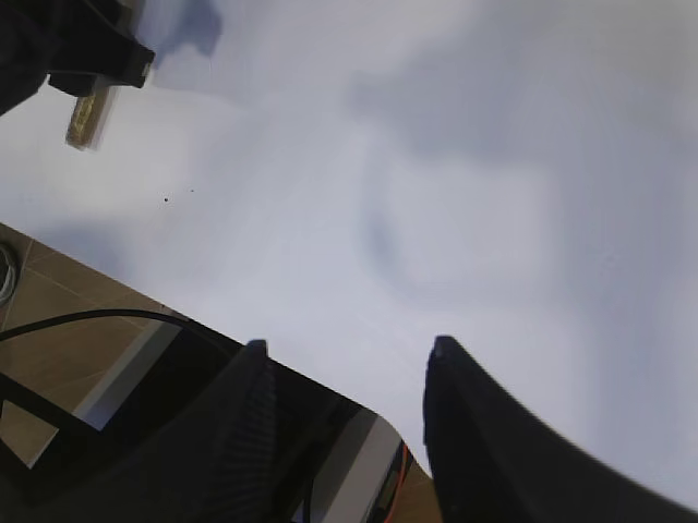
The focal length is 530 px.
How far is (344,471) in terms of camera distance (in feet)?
2.48

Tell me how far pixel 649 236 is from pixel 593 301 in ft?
0.16

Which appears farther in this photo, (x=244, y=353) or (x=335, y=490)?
(x=335, y=490)

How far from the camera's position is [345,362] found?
35.1cm

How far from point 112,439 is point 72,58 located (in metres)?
0.47

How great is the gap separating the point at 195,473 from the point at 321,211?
278mm

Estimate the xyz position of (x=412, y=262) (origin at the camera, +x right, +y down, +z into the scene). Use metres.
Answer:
(0.039, 0.013, 0.335)

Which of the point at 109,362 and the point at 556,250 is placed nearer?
the point at 556,250

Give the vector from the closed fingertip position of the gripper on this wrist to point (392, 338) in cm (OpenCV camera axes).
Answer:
(2.7, 3.7, 22.2)

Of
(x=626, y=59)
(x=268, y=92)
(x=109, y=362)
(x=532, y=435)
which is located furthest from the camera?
(x=109, y=362)

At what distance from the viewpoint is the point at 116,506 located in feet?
0.20

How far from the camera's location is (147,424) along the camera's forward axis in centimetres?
60.3

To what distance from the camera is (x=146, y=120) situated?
361 millimetres

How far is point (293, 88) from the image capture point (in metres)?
0.34

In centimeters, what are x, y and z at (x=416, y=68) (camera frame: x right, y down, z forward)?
(3.9, -10.4, 32.3)

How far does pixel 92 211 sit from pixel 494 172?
27.2 centimetres

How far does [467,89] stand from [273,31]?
127mm

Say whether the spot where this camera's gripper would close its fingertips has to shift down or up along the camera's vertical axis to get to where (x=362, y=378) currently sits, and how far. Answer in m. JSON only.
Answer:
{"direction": "down", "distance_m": 0.064}

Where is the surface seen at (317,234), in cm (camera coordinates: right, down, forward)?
(-2.2, -0.4, 34.6)

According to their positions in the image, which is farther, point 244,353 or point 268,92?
point 268,92

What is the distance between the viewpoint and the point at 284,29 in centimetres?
33.6

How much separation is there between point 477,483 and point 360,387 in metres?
0.28

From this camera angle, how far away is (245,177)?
35.1 centimetres

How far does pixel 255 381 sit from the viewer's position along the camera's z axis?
0.319ft

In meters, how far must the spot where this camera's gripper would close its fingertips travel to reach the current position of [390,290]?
0.22

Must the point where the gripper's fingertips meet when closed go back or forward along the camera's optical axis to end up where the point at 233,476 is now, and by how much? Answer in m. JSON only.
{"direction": "back", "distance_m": 0.037}

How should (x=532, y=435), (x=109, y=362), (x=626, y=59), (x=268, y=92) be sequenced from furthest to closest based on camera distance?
(x=109, y=362) → (x=268, y=92) → (x=626, y=59) → (x=532, y=435)
